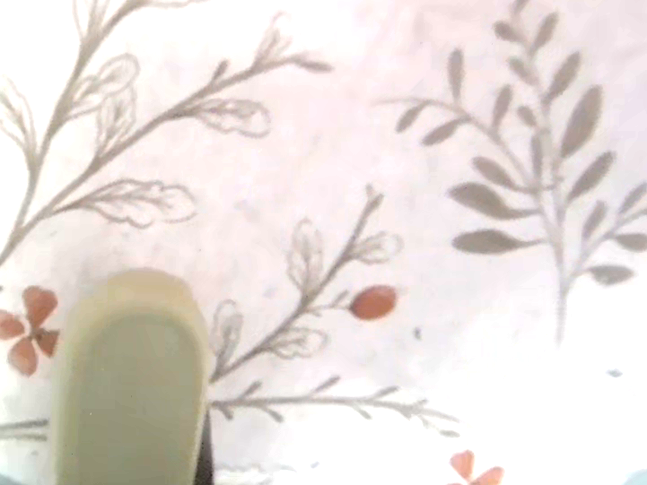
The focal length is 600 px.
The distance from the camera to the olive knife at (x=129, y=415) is 90 millimeters.
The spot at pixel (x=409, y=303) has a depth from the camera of 116 millimeters.
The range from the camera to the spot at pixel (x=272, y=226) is 103 millimeters.
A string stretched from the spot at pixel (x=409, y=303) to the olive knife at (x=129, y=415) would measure 52 millimeters.
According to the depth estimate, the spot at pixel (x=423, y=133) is 109 millimeters from the camera.
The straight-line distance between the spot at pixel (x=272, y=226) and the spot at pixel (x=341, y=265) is 14 millimeters.
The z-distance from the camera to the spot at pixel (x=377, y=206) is 109 millimeters.
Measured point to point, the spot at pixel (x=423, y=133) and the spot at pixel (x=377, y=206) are 13 millimeters apart.
